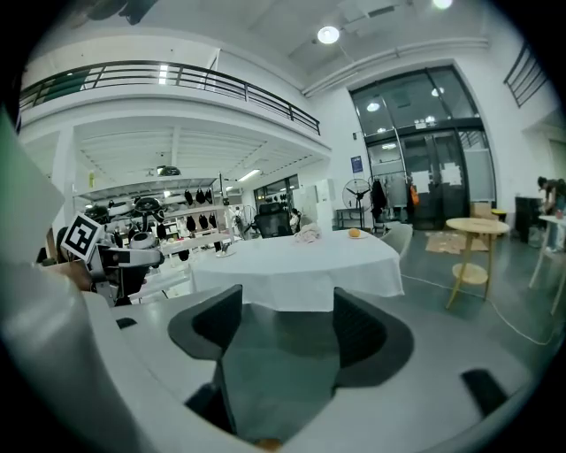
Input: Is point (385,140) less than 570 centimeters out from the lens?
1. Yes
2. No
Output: 1
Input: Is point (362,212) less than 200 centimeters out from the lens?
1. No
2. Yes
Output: 1
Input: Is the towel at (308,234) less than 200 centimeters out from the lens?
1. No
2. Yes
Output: 2
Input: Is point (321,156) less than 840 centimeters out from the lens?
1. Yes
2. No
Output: 1
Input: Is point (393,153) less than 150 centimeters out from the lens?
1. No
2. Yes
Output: 1
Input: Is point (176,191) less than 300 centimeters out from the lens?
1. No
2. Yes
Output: 2
